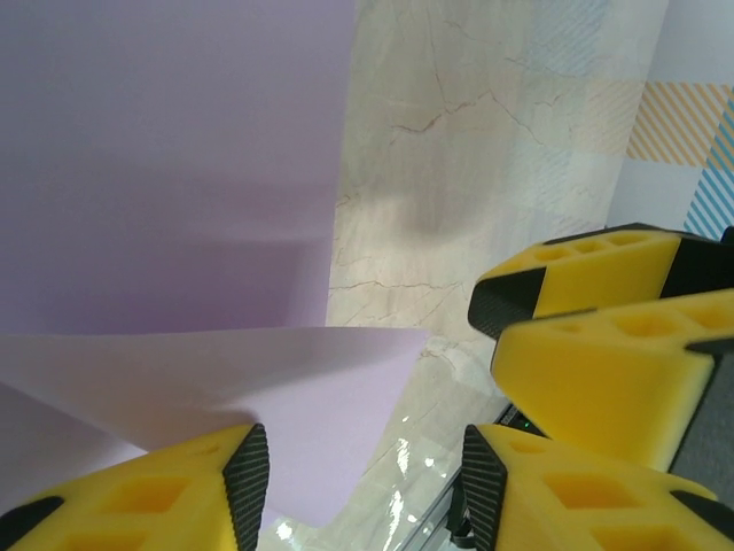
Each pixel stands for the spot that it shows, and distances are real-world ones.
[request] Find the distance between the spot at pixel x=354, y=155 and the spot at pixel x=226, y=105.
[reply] 4.4 cm
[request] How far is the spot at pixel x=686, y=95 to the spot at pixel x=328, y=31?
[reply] 56.4 cm
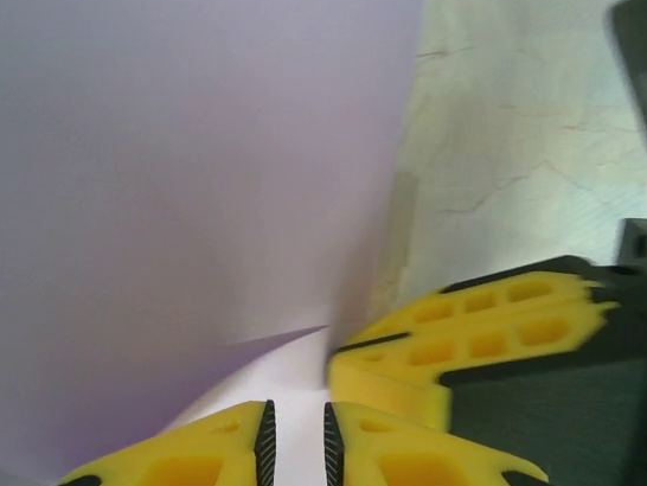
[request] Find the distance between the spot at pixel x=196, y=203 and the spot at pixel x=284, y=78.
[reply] 3.0 cm
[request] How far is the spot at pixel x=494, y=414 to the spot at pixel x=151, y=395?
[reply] 6.7 cm
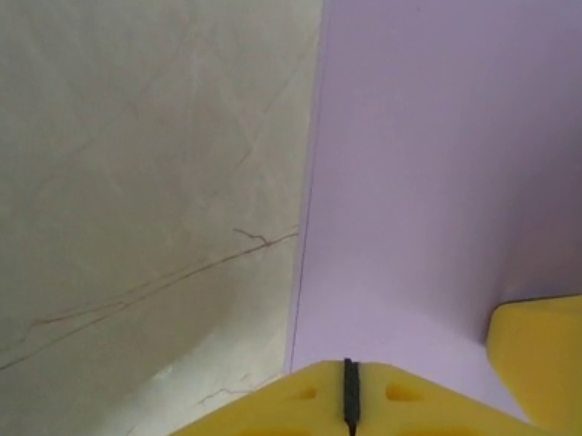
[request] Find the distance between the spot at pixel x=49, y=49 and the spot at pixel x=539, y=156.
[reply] 12.4 cm
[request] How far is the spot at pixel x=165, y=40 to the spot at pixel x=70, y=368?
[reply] 4.9 cm
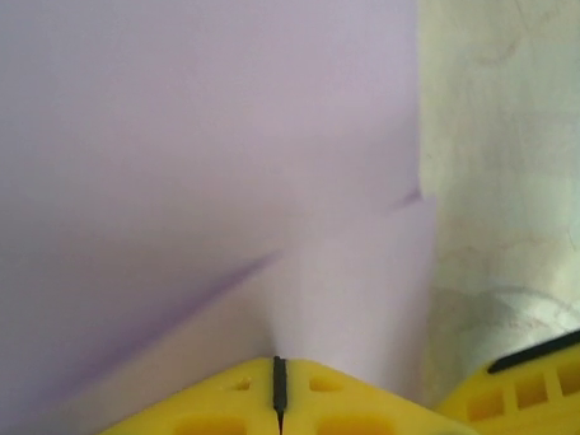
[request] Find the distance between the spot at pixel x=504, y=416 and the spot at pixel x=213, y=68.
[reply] 10.7 cm
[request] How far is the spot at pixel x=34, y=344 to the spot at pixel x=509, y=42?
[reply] 13.5 cm
